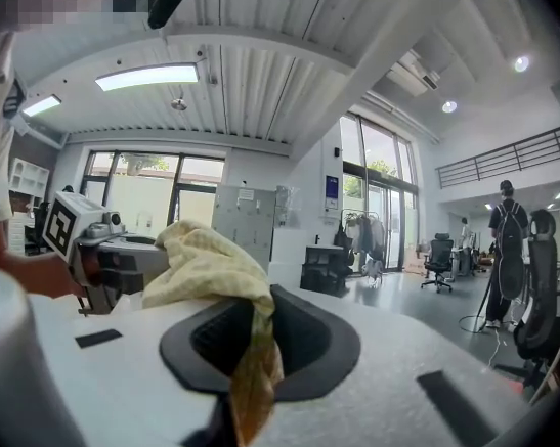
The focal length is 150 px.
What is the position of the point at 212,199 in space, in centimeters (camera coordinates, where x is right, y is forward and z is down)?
(-131.5, 279.1, -45.0)

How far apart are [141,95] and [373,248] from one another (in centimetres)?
486.0

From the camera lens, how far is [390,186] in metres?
3.967

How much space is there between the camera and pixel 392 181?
397.2 cm

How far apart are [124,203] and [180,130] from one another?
1935mm

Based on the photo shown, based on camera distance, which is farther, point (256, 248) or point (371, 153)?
point (371, 153)

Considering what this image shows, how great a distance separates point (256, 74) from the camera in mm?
1220

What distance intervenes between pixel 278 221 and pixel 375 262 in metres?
2.345

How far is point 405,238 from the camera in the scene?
161.59 inches

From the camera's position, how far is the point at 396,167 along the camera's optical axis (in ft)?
13.648

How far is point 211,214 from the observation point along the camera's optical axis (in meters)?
2.791

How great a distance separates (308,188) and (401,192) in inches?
136.13

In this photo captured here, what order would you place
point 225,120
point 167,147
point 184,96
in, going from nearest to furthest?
point 184,96 → point 225,120 → point 167,147

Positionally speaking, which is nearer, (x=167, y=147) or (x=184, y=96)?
(x=184, y=96)

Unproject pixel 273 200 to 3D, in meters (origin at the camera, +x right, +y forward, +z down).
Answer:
(-0.091, 2.327, -0.344)

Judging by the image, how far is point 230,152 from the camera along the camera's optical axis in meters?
2.591

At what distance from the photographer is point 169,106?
5.157ft

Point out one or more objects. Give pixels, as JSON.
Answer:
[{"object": "cloth", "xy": [252, 362]}]
